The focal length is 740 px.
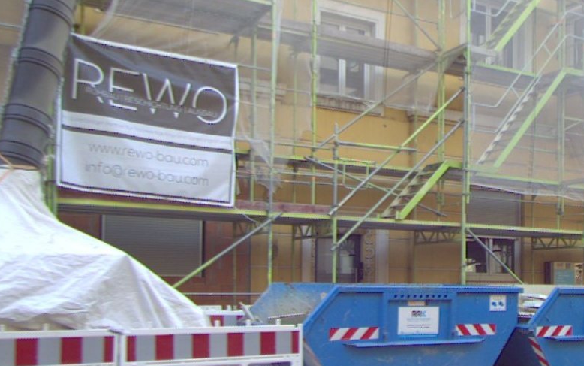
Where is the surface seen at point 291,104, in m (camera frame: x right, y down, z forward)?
(0.02, -1.33, 13.58)

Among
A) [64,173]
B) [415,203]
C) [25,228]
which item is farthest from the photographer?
[415,203]

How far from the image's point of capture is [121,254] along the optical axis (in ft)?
39.6

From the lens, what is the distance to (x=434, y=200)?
44.4ft

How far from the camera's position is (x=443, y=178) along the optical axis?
14864 mm

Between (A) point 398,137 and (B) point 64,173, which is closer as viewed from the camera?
(B) point 64,173

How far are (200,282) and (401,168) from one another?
432cm

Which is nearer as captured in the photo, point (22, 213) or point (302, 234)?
point (22, 213)

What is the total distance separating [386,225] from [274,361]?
4.68 meters

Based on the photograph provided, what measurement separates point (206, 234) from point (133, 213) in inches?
48.8

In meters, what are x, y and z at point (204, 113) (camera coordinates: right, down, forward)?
(-1.21, -0.92, 10.77)

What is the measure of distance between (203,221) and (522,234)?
7.18m

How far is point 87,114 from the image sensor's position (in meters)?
10.1

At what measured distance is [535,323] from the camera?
33.7 ft

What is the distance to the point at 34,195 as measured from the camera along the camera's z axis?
8802mm

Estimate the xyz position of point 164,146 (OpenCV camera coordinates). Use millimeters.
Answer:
(-1721, -450, 10448)

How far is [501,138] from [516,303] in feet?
9.79

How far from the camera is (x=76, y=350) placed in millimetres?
7197

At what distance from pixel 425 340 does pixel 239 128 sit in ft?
17.4

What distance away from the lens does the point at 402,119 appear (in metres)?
14.6

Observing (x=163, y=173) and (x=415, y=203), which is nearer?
(x=163, y=173)

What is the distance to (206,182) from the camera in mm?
10742

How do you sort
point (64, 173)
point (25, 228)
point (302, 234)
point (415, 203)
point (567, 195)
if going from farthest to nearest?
point (567, 195)
point (415, 203)
point (302, 234)
point (64, 173)
point (25, 228)
